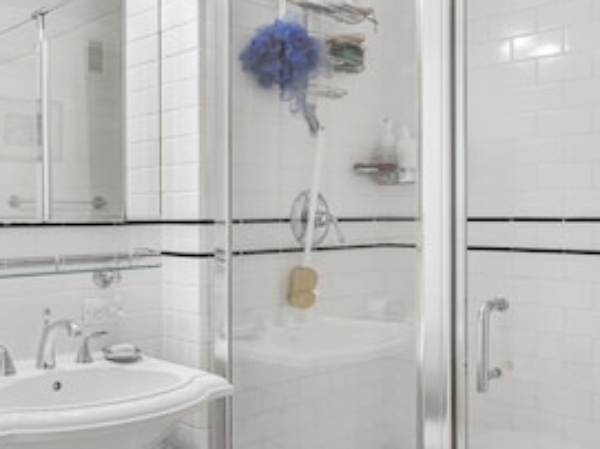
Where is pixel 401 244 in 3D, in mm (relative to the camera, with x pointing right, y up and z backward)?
(237, -48, -1688)

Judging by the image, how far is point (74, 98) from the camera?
6.69ft

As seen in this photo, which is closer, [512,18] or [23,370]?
[23,370]

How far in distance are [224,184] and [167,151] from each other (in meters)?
0.25

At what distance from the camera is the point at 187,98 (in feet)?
7.01

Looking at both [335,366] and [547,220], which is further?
[547,220]

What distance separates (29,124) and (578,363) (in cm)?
177

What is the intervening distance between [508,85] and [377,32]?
624 mm

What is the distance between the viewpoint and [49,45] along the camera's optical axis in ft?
6.48

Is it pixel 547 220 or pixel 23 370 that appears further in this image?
pixel 547 220

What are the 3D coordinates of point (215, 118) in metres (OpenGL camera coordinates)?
(-0.26, 0.32, -2.11)

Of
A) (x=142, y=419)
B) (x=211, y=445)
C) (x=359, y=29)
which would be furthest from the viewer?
(x=211, y=445)

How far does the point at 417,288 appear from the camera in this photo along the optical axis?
1658 mm

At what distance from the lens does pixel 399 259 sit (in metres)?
1.70

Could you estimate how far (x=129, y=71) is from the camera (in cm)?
221

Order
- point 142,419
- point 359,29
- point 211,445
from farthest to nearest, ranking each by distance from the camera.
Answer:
point 211,445 > point 359,29 > point 142,419

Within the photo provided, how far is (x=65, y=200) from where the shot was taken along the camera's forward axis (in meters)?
1.99

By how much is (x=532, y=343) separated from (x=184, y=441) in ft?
3.57

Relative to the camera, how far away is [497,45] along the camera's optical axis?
2112 mm

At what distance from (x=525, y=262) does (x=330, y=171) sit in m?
0.74

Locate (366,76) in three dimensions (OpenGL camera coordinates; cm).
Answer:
(16, 37, -176)

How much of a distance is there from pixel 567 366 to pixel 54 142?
1672mm

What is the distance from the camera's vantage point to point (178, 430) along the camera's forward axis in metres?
2.14
